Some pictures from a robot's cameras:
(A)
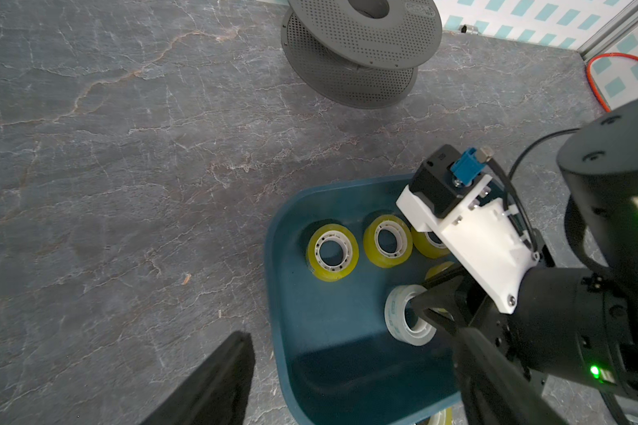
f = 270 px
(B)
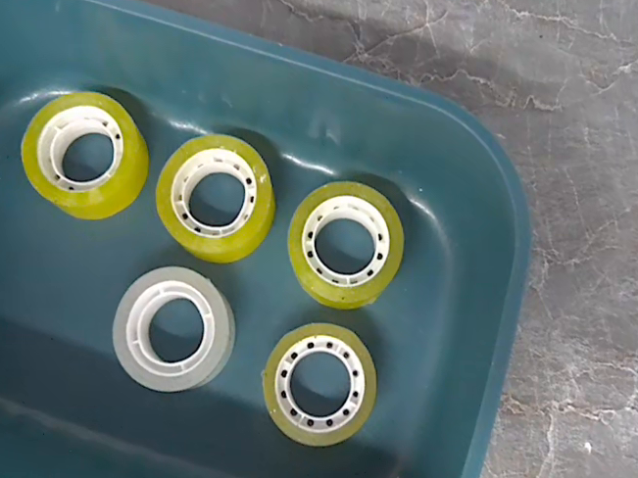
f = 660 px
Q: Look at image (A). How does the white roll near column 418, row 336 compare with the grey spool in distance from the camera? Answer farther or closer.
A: Closer
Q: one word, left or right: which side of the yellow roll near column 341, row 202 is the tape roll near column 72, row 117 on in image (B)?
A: Left
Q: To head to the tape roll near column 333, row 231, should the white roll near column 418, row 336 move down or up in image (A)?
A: Up
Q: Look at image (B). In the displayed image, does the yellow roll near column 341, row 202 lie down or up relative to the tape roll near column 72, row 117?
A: Down
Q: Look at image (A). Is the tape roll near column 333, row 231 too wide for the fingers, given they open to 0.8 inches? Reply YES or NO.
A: YES
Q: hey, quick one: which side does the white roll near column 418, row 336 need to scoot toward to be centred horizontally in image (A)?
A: Left
